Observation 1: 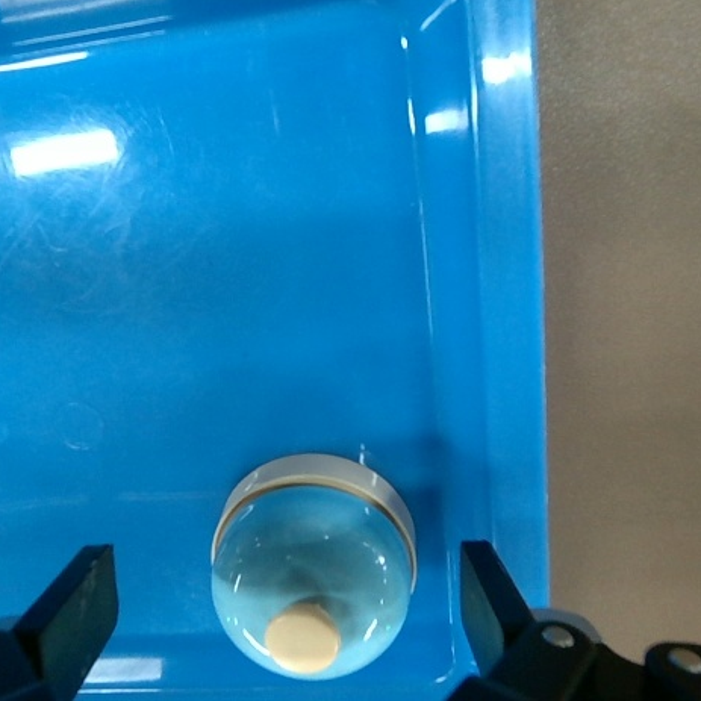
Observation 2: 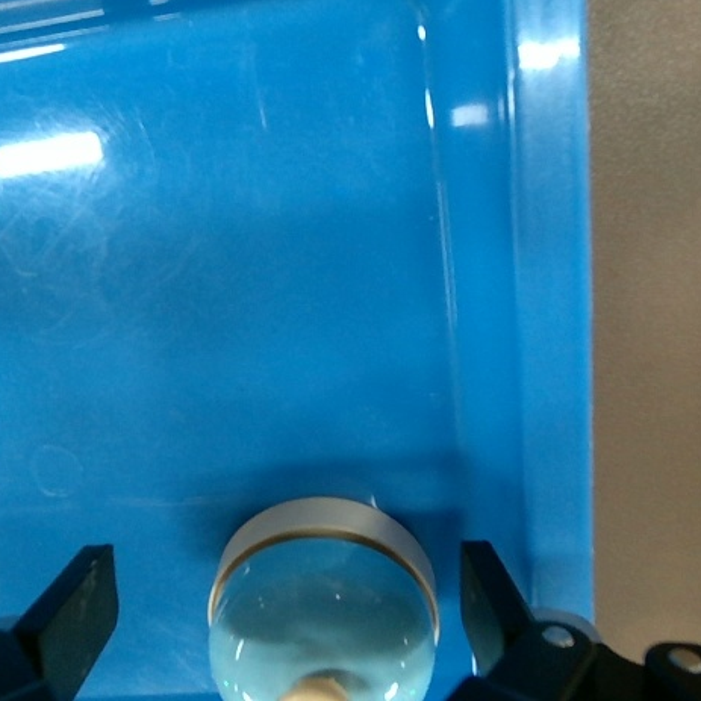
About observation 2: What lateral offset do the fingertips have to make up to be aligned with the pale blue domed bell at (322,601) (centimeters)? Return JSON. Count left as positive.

{"left_cm": -1.0}

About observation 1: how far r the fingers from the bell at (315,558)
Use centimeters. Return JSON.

{"result_cm": 1.2}

